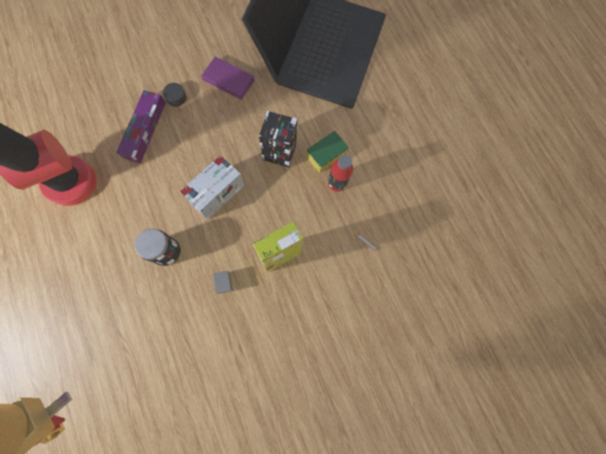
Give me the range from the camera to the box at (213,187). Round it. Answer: 0.82 m
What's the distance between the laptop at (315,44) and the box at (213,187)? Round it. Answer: 0.52 m
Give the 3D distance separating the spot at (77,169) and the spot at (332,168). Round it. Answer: 0.62 m
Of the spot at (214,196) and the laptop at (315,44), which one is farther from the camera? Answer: the laptop at (315,44)
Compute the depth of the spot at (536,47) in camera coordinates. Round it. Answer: 1.05 m
